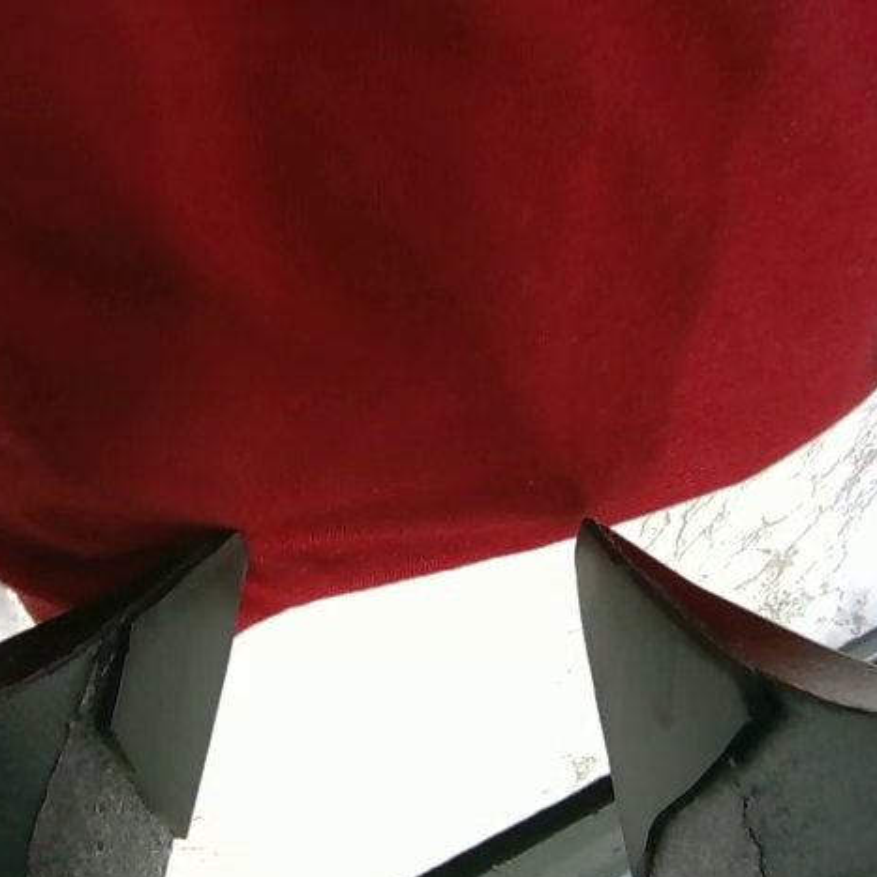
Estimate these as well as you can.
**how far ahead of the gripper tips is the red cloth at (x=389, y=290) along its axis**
around 2.0 cm

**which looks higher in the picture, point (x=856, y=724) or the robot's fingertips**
the robot's fingertips

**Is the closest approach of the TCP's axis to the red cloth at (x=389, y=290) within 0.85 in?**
no

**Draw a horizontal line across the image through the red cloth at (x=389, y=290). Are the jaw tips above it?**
no

